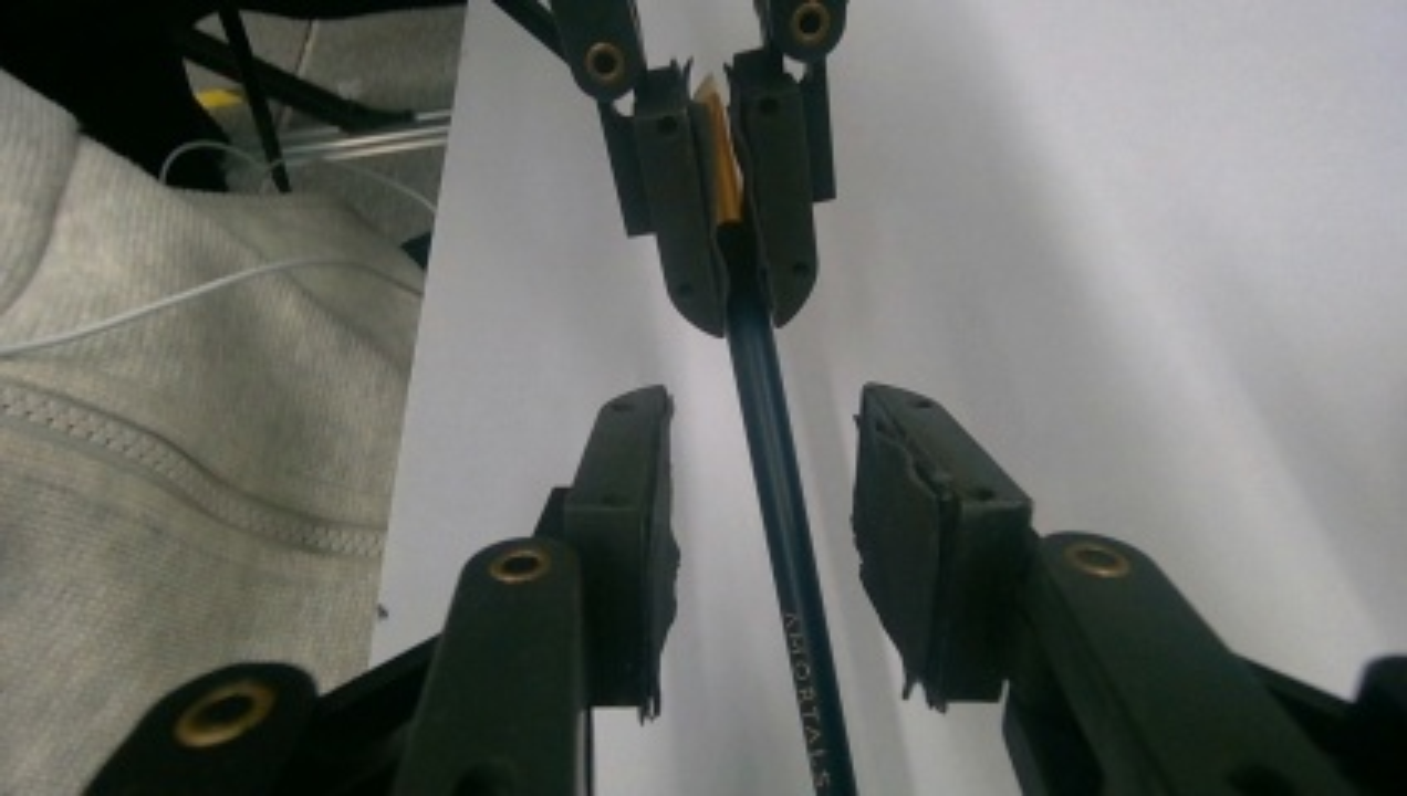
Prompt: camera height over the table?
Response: 15.2 cm

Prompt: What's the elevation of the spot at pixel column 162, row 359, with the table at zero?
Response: 1.9 cm

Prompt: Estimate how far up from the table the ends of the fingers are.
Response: 4.9 cm

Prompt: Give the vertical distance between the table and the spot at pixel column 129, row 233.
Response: 2.4 cm

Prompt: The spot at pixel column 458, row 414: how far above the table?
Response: 0.0 cm

